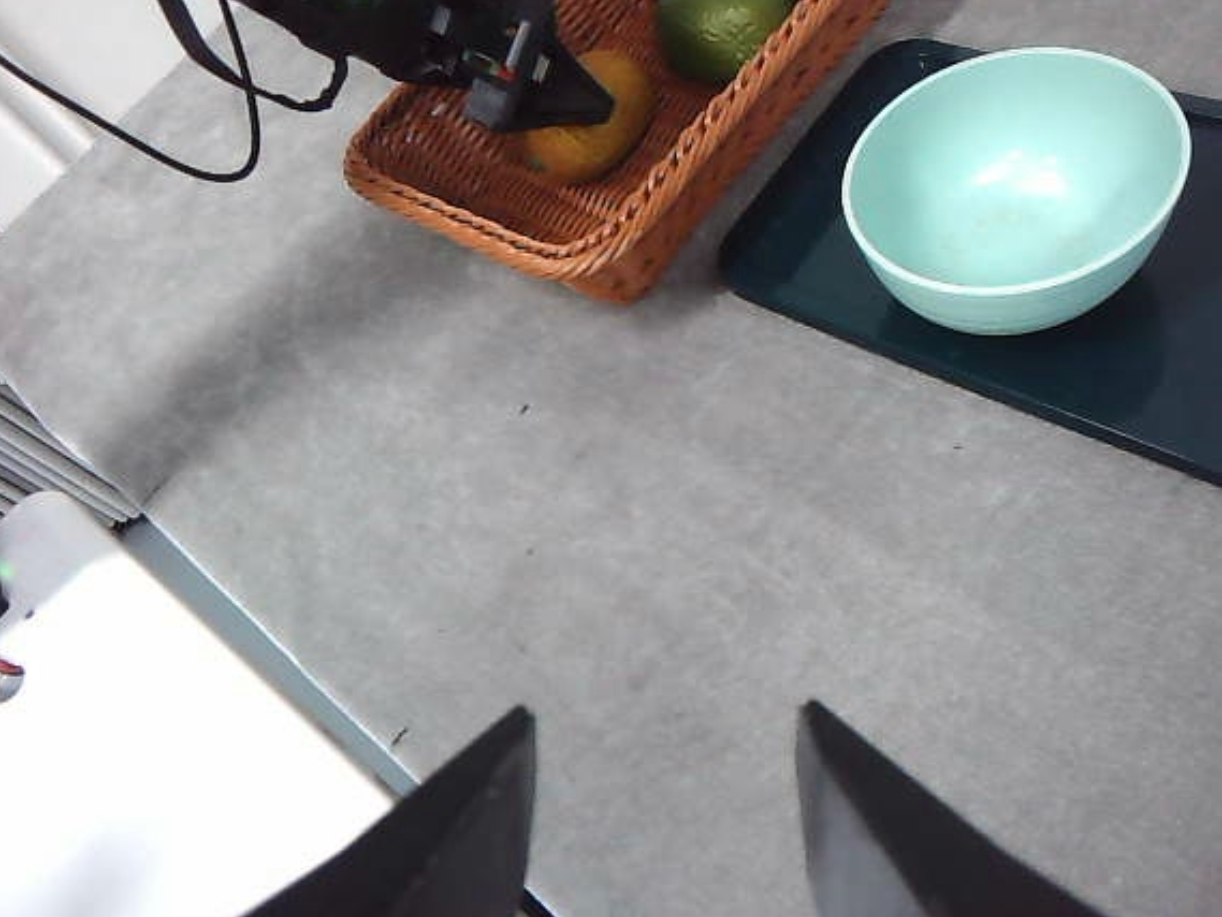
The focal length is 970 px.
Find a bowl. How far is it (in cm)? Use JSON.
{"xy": [1014, 185], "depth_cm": 40.8}
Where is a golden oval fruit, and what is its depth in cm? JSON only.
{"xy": [591, 153], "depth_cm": 46.7}
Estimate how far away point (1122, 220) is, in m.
0.373
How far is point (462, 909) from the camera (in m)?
0.092
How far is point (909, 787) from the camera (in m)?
0.098
